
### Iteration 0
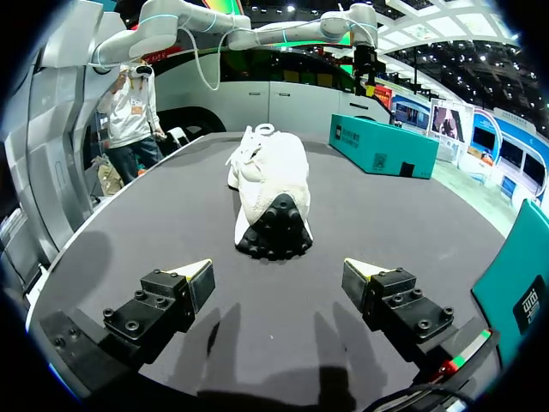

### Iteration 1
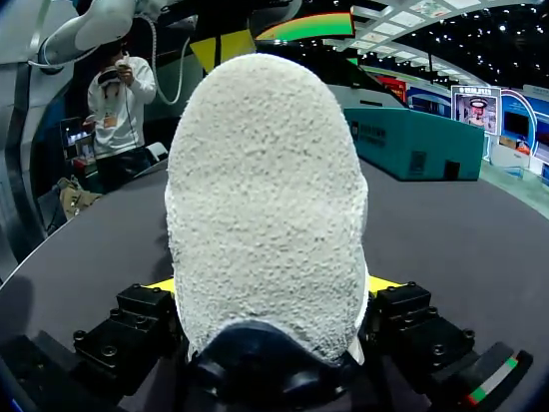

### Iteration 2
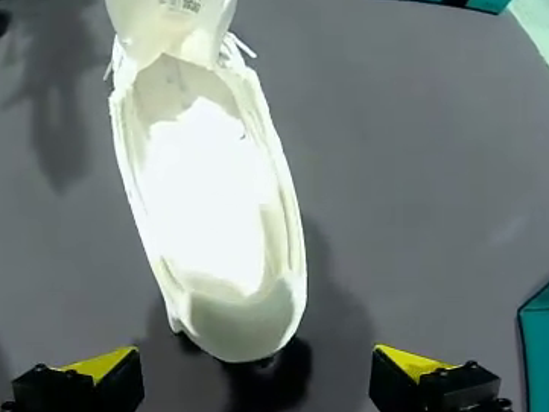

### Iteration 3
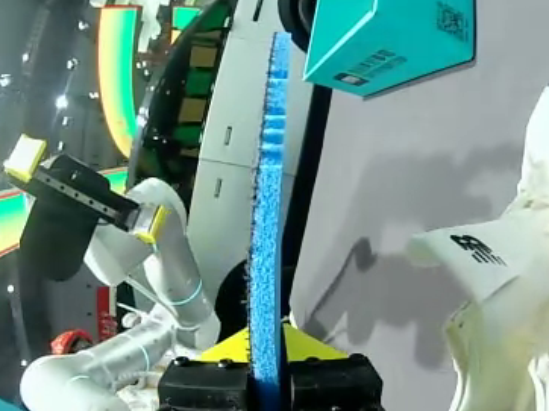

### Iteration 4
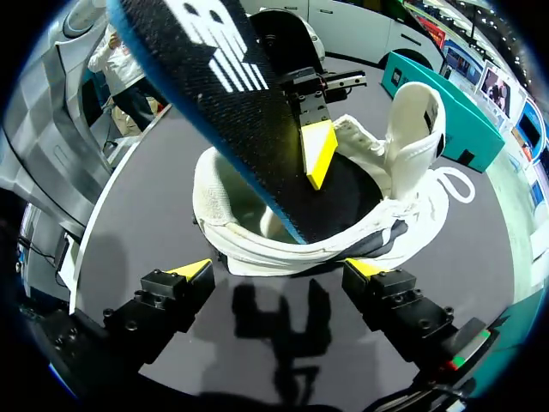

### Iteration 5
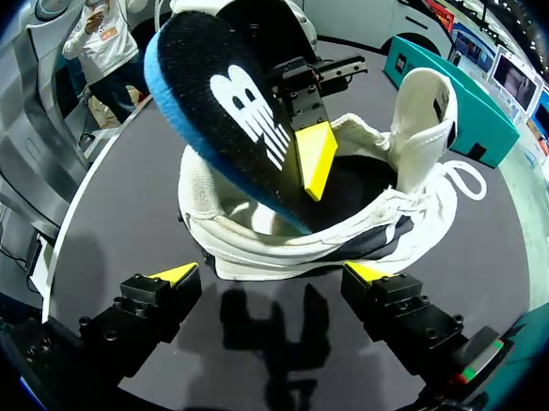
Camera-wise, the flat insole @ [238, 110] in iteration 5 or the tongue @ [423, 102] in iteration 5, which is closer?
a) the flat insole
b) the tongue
a
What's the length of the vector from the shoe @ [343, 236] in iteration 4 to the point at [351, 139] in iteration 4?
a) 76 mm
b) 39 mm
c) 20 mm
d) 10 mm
a
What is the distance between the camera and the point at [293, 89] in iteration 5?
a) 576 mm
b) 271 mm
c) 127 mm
c
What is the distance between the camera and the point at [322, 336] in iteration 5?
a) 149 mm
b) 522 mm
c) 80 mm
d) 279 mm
a
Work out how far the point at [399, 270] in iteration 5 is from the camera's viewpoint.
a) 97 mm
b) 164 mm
b
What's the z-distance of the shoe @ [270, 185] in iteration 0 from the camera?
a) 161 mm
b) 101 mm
a
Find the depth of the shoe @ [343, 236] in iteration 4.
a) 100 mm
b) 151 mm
a
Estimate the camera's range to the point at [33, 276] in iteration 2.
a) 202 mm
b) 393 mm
a
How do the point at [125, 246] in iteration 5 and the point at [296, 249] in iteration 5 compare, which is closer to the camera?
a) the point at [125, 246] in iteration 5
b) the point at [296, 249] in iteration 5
b
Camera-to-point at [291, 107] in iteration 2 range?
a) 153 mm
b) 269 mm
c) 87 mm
b
